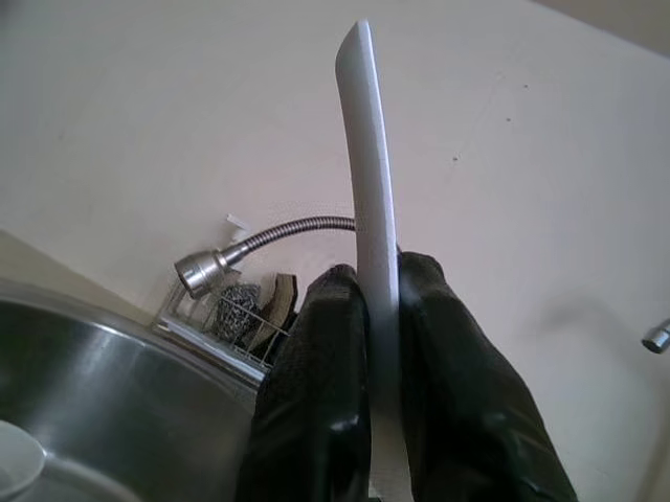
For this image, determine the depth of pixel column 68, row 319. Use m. I'd estimate 0.486 metres.
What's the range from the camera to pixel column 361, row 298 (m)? Somewhere near 0.077 metres.
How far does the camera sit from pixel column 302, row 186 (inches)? Around 25.8 inches.
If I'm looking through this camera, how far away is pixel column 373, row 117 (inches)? 3.2 inches from the camera.
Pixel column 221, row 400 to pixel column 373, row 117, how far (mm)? 492 millimetres or so.
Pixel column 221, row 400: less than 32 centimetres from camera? No.
